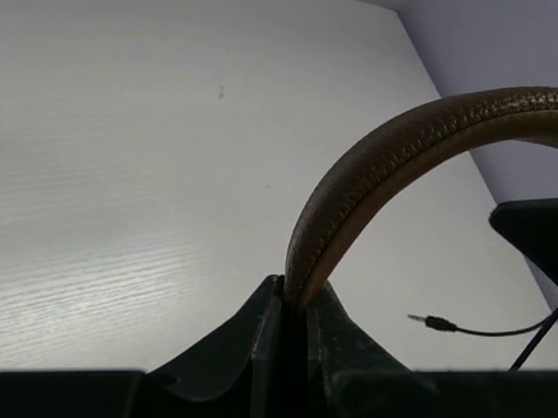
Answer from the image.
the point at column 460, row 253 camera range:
64.0 centimetres
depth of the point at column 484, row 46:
77.4 centimetres
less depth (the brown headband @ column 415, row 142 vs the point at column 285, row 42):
the brown headband @ column 415, row 142
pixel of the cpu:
no cpu in view
